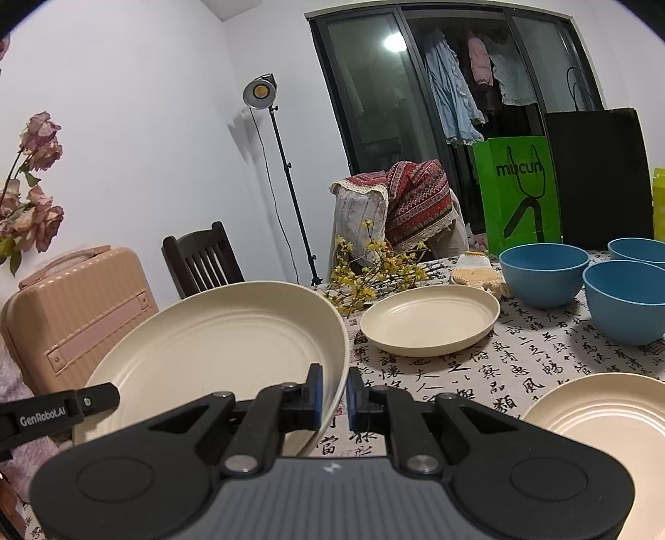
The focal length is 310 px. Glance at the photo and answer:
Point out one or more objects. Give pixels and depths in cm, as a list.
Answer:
- cream ridged plate (216, 345): 20.3 cm
- desk (478, 374): 30.4 cm

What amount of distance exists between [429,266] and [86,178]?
0.926 meters

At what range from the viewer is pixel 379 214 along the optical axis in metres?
1.026

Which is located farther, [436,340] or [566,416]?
[436,340]

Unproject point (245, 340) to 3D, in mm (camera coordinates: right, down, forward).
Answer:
(-60, 28, 202)

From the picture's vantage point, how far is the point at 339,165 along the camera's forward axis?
1.885 meters

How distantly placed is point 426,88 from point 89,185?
2.078 meters

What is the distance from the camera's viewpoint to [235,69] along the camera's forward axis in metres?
1.602

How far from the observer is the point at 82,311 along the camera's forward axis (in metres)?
0.374

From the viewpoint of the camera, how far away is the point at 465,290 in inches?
18.21

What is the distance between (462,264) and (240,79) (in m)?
1.964

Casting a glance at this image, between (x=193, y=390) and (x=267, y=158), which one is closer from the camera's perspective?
(x=193, y=390)

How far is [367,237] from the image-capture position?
105.0 centimetres

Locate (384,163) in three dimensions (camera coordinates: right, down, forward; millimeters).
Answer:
(351, -939, 1981)

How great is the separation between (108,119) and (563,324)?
1.201m

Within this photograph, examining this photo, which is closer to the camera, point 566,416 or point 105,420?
point 105,420

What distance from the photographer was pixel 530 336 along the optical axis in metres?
0.335

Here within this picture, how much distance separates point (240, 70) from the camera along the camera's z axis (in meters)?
1.605
